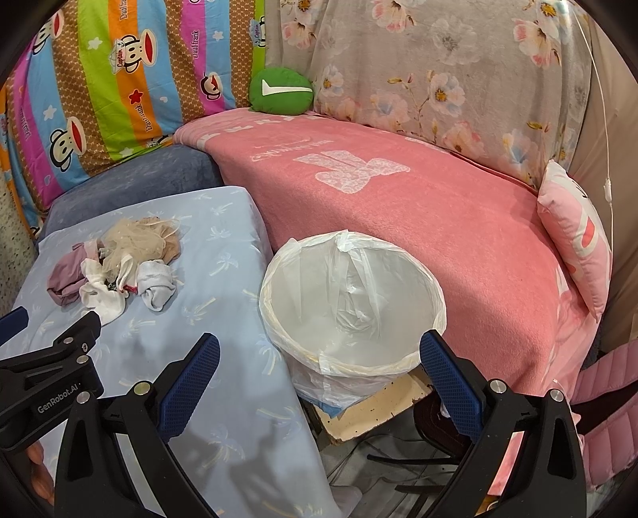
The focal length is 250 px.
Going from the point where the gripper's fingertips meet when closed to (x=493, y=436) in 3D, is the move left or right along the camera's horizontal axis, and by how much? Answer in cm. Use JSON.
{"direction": "right", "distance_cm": 4.8}

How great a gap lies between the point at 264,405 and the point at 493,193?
72.5 cm

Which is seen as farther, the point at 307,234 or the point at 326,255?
the point at 307,234

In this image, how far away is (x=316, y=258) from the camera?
414mm

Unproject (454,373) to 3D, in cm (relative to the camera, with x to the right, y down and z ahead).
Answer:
(5.0, 4.0, 7.7)

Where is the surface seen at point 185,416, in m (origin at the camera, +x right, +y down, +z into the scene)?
(-0.051, 0.056, 0.070)

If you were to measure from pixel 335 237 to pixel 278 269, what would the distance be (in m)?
0.114

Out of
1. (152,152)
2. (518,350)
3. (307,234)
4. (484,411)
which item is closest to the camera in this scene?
(484,411)

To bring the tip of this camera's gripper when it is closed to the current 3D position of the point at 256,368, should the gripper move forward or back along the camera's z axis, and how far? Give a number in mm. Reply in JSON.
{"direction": "forward", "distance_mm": 116}

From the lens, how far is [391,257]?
0.398 m

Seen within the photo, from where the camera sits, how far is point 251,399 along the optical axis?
21.9 cm

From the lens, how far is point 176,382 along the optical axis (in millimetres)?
70

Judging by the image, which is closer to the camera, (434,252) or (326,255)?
(434,252)

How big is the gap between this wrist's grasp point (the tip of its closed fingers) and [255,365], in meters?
0.155

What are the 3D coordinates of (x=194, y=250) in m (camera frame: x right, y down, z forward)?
(-0.211, -0.029, 0.376)

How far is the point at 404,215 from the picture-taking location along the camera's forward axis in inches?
16.69

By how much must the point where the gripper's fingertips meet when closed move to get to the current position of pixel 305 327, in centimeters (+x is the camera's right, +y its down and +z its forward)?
(-3.2, 8.4, 36.1)

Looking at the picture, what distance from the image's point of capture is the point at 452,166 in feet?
2.181

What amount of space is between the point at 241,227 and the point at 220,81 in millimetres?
1020

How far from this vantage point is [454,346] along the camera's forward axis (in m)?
0.360

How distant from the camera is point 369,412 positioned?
0.424 meters

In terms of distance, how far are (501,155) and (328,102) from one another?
0.852 metres

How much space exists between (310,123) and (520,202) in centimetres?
86.4

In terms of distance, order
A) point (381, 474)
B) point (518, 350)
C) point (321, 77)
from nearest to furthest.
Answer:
point (518, 350) → point (381, 474) → point (321, 77)

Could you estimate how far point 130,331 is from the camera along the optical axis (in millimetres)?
250

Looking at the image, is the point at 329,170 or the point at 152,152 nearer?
the point at 329,170

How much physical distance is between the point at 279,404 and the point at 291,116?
116.3 cm
